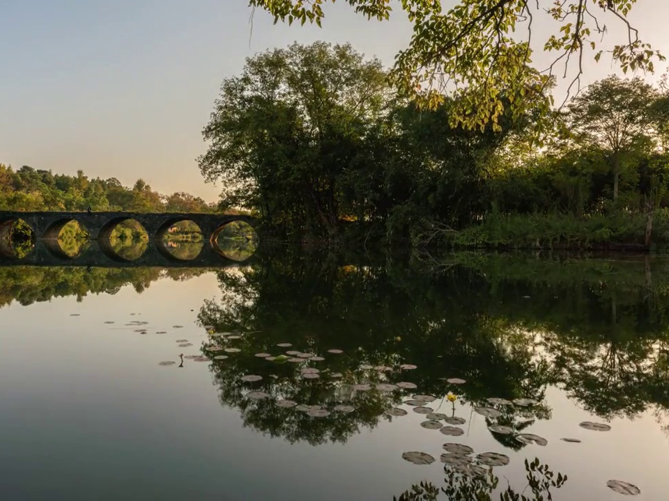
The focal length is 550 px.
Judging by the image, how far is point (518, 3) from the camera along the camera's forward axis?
7079 mm

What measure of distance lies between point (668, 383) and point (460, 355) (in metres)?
1.77

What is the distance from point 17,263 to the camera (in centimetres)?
2018

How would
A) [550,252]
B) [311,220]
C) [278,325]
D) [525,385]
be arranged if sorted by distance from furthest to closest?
[311,220] > [550,252] > [278,325] > [525,385]

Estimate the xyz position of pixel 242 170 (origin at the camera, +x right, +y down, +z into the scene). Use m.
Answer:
(-6.64, -5.81, 38.99)

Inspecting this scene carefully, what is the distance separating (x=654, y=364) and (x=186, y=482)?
4.65 m

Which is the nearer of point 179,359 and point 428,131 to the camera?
point 179,359

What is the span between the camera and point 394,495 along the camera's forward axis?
9.07 feet

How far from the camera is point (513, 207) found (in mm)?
29722

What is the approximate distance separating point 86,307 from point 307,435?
22.9ft

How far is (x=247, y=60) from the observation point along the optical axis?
3660 cm

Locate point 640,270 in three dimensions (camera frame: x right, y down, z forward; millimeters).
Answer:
(8507, 554, 15800)

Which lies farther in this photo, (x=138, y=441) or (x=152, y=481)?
(x=138, y=441)

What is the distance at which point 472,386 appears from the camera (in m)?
4.60

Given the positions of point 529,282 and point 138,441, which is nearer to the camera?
point 138,441

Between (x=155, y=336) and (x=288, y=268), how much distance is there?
1109 cm

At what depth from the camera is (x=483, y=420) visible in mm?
3778

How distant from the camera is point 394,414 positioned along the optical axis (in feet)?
12.7

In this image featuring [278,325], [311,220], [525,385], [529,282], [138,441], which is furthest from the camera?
[311,220]

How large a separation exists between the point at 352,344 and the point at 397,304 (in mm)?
3294

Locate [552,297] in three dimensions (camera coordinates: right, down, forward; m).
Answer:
(3.94, 0.86, 10.20)

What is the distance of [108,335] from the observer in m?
6.69

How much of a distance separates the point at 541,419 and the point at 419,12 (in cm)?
542
